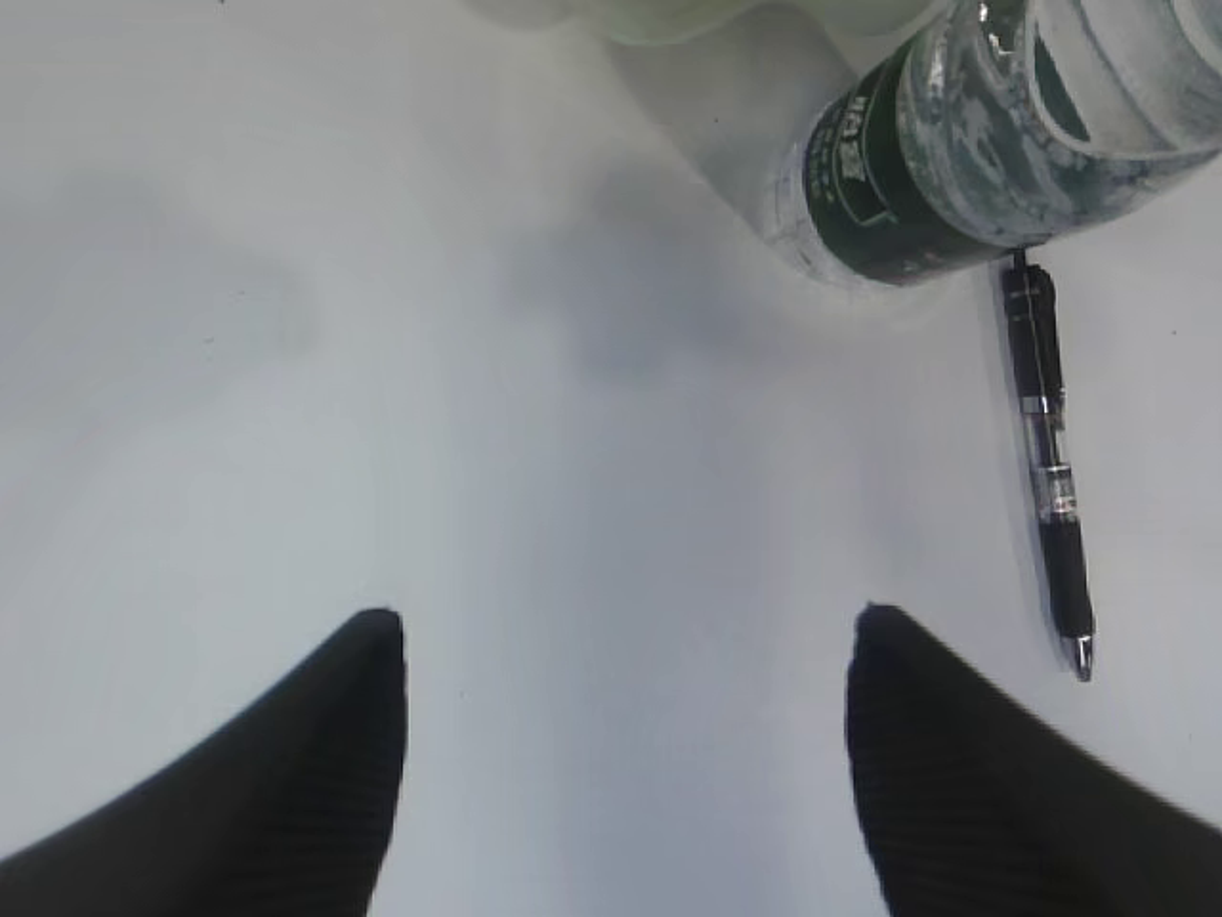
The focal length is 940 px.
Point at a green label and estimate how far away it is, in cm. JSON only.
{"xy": [871, 214], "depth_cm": 23.1}
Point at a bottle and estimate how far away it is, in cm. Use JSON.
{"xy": [1024, 123], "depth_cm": 17.6}
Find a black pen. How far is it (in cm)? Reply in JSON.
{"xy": [1028, 291], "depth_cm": 30.7}
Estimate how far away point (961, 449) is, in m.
0.310
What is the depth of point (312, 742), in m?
0.088
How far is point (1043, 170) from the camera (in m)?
0.180
